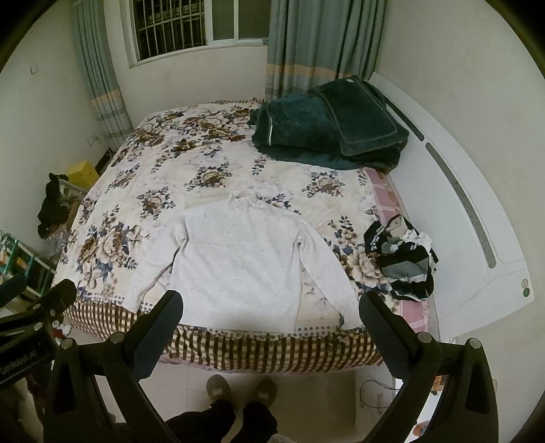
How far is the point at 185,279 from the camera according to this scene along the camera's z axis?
708 millimetres

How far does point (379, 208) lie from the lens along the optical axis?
96.6 centimetres

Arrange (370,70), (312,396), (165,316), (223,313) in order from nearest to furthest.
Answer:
(165,316) → (223,313) → (312,396) → (370,70)

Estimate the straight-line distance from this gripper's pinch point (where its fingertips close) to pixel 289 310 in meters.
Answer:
0.604

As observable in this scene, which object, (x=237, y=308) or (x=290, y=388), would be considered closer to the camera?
(x=237, y=308)

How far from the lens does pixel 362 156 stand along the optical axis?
1.049 m

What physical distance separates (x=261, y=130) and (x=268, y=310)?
3.115 ft

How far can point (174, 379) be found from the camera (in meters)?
0.875

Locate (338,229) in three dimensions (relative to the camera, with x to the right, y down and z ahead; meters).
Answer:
(0.299, -0.004, 0.889)

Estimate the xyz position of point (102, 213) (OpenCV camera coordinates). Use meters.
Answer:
(-0.904, -0.087, 0.865)

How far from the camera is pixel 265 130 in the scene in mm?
1085

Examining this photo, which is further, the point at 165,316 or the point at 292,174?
the point at 292,174

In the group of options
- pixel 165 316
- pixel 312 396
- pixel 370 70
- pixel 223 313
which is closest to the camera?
pixel 165 316

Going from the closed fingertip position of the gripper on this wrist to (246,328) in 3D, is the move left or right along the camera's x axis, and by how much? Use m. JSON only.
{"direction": "left", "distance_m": 0.080}

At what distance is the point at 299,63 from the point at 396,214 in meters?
1.450

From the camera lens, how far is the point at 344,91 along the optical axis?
1.058m

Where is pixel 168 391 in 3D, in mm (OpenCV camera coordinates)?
(-576, 915, 826)

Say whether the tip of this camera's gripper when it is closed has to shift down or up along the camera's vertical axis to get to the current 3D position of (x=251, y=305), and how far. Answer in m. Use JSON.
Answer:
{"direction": "down", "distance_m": 0.220}

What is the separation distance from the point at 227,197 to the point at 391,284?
80.7 cm

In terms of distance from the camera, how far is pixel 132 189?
959 mm

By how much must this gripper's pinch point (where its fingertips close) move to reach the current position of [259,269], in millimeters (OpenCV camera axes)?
(-39, 106, 620)

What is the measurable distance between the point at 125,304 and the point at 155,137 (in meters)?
1.151

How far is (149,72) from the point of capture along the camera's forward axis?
1.345 metres

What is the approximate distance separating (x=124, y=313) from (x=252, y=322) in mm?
492

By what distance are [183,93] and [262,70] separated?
0.793 m

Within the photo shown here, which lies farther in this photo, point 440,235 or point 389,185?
point 389,185

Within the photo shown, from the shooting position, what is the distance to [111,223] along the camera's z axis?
2.737 feet
